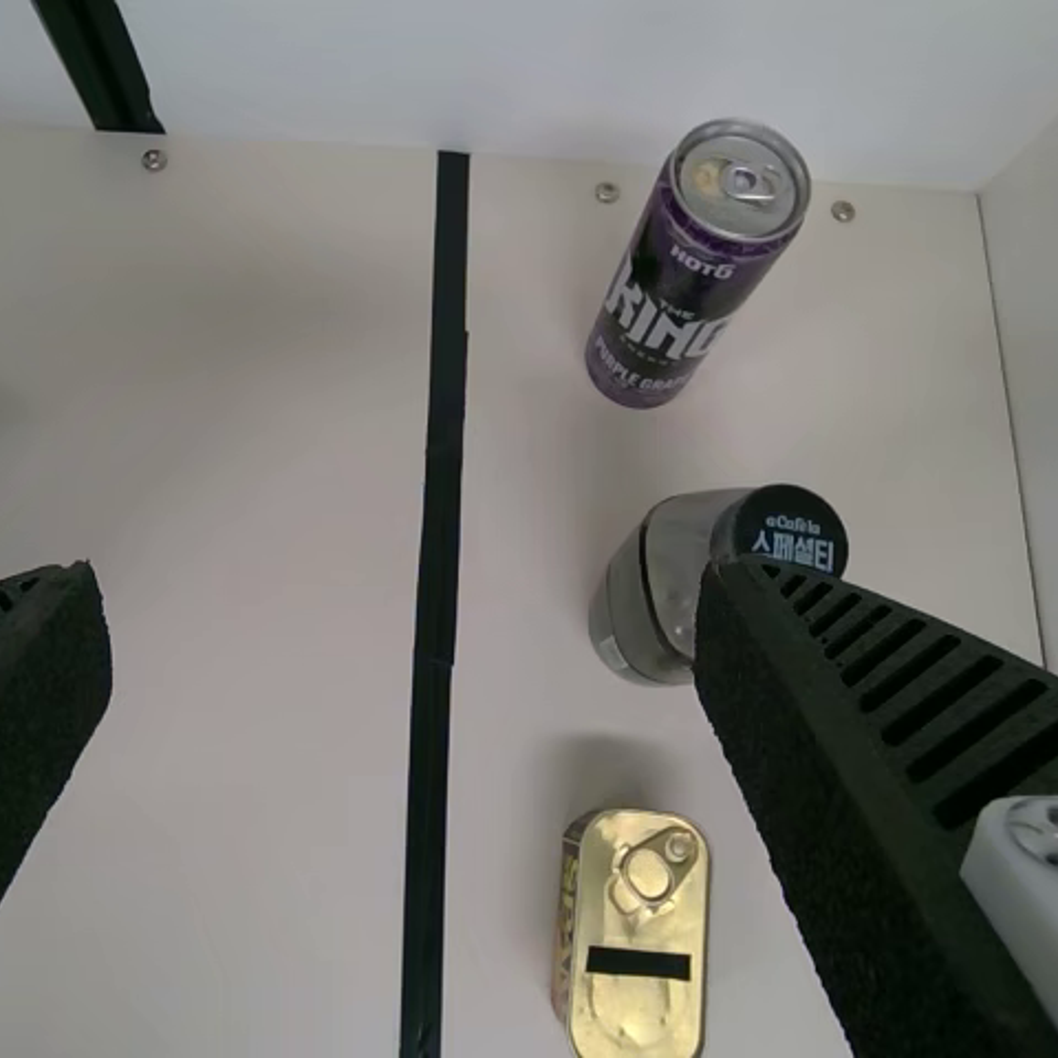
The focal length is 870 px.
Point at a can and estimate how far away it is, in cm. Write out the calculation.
Pixel: (730, 197)
Opposite edges: (638, 224), (742, 301)
Apparent size = sqrt((742 - 638)**2 + (301 - 224)**2) = 129 px
Physical size ~ 5.2 cm
Depth = focal length * physical size / apparent size = 870 * 5.2 / 129 = 35.1 cm
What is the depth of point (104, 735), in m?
0.398
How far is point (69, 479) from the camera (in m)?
0.430
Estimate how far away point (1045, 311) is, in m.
0.454
